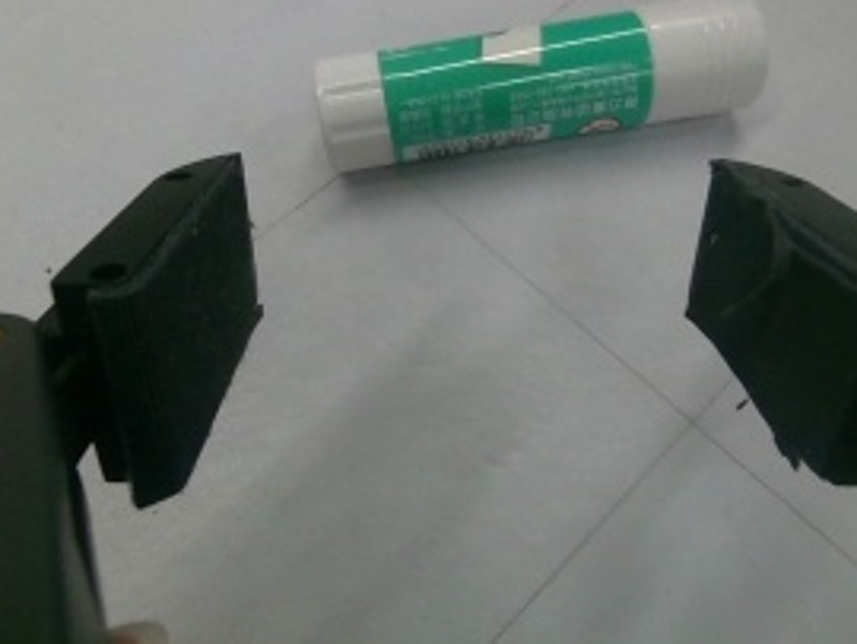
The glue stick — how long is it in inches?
About 3.8 inches.
